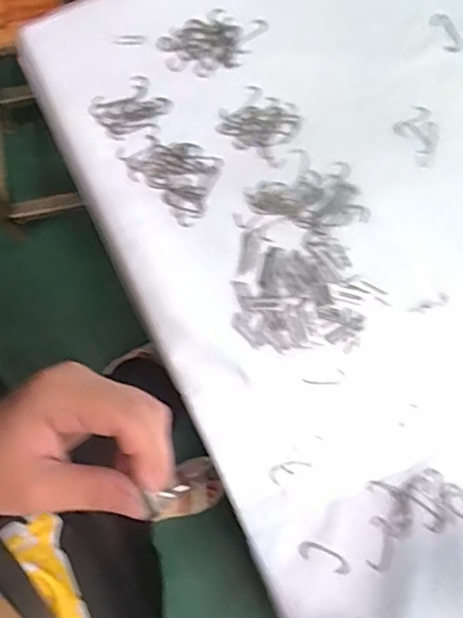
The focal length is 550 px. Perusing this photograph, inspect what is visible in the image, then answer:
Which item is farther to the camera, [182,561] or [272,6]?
[182,561]

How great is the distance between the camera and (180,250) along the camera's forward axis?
445mm

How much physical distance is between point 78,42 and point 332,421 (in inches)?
14.92

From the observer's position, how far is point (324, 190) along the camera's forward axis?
0.45 metres

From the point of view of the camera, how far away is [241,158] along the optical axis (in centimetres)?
45.8

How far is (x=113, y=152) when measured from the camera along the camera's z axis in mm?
459

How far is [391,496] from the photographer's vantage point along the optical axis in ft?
1.32

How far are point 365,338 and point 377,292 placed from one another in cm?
3.8

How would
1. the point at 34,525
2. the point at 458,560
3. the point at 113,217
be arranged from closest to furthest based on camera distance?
the point at 34,525
the point at 458,560
the point at 113,217

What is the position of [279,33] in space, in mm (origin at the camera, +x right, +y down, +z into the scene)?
(42, -243, 483)

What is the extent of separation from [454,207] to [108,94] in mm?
305

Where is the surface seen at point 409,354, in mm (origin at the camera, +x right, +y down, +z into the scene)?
(138, 35, 424)

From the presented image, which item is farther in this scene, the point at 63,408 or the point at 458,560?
the point at 458,560

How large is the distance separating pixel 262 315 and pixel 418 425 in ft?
0.47

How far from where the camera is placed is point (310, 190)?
452 millimetres

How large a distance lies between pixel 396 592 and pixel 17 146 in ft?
3.80

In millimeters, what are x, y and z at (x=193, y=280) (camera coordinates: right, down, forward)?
(-31, -23, 440)

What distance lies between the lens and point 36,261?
126.5 centimetres

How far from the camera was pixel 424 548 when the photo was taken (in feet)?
1.30

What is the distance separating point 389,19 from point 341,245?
219 millimetres

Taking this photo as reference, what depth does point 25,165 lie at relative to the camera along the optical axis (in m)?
1.22

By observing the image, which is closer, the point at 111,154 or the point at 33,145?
the point at 111,154

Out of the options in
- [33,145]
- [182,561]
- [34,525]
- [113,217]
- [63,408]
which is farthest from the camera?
[33,145]
